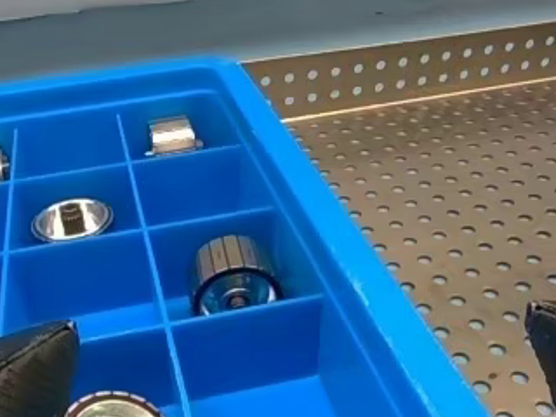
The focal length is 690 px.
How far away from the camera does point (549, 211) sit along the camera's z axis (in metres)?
0.351

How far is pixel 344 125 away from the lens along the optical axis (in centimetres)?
44.2

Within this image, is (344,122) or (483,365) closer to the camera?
(483,365)

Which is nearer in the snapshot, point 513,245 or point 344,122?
point 513,245

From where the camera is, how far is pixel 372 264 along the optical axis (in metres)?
0.217

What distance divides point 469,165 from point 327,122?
0.325ft

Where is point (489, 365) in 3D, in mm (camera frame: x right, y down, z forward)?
(78, 58, 256)

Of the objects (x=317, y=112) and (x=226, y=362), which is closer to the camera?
(x=226, y=362)

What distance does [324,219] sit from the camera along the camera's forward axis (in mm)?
240

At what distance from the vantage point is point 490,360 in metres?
0.258

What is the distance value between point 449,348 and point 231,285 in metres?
0.086

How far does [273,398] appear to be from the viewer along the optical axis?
241mm

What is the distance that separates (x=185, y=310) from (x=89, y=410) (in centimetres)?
7.4

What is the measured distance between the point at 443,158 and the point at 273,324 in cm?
20.3

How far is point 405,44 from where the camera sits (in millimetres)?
463

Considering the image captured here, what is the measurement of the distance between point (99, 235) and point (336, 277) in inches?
3.89

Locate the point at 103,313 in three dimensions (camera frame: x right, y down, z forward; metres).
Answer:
(-0.071, 0.043, 0.275)

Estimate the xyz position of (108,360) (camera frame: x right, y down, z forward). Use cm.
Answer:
(-5.5, 4.9, 21.8)

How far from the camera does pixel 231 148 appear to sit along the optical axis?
0.326 meters

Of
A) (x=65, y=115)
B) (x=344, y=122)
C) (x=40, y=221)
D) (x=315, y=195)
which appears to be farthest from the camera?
(x=344, y=122)

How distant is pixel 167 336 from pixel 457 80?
33.1cm

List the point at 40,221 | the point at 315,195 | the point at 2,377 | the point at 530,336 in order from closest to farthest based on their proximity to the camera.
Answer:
the point at 2,377 < the point at 530,336 < the point at 315,195 < the point at 40,221

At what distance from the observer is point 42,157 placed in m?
0.349
